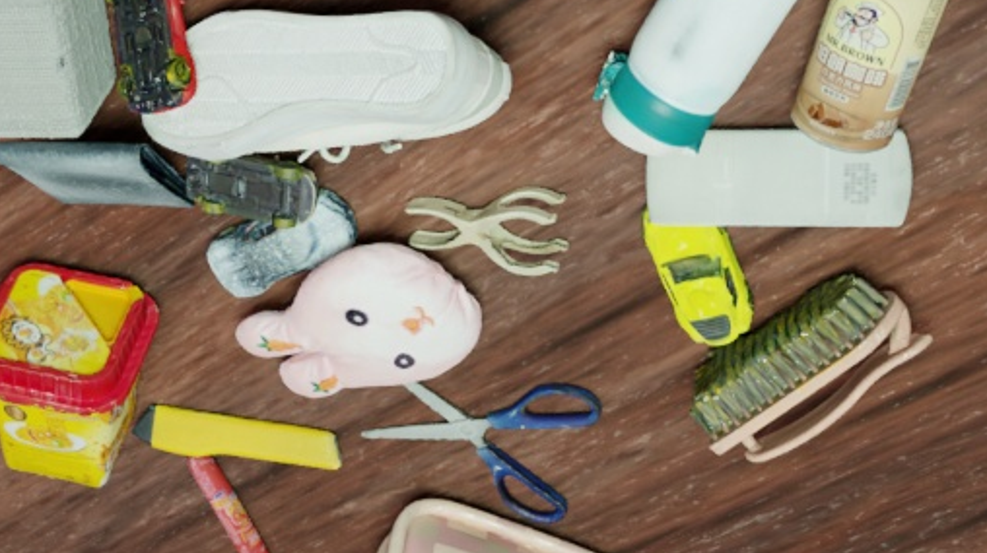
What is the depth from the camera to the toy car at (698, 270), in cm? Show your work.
Opposite edges: (646, 210), (699, 343)
Physical span across the view ≈ 8.8 cm
Span in the image = sqrt((699 - 646)^2 + (343 - 210)^2) = 143 px
Focal length ≈ 1780 px
Depth = focal length * physical span / span in the image = 1780 * 8.8 / 143 = 109.5 cm
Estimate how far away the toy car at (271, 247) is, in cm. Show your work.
Opposite edges: (215, 276), (349, 206)
Physical span across the view ≈ 9.9 cm
Span in the image = sqrt((349 - 215)^2 + (276 - 206)^2) = 151 px
Depth = focal length * physical span / span in the image = 1780 * 9.9 / 151 = 116.7 cm
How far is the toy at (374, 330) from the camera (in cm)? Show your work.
Opposite edges: (236, 328), (482, 328)
Physical span across the view ≈ 16.1 cm
Span in the image = 482 - 236 = 246 px
Depth = focal length * physical span / span in the image = 1780 * 16.1 / 246 = 116.5 cm
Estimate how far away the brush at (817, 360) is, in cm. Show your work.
Opposite edges: (705, 432), (904, 302)
Physical span across the view ≈ 14.6 cm
Span in the image = sqrt((904 - 705)^2 + (432 - 302)^2) = 238 px
Depth = focal length * physical span / span in the image = 1780 * 14.6 / 238 = 109.2 cm
